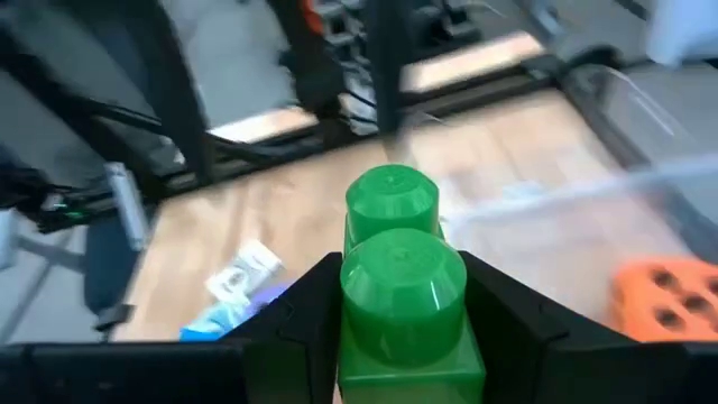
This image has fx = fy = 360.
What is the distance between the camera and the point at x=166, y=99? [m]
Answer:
It's about 0.113 m away.
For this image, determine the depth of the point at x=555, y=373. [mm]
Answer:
I'd estimate 55 mm.
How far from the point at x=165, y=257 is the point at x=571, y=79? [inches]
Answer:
I get 27.5 in.
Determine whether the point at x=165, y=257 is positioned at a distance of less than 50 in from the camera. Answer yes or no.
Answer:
Yes.
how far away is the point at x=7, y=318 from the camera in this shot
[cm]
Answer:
That's 185.8 cm.
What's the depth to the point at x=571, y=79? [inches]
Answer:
Its depth is about 21.5 in.
